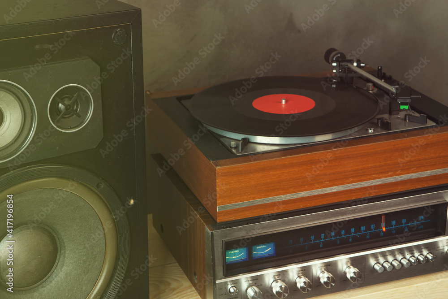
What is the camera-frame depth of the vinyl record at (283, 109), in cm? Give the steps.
Edges: (188, 108), (379, 108)
Physical size across the line of sight ≈ 27.2 cm
Size in the image = 379 − 188 = 191 px
Focal length ≈ 910 px
Distance = focal length × physical size ÷ size in the image = 910 × 27.2 ÷ 191 = 129.6 cm
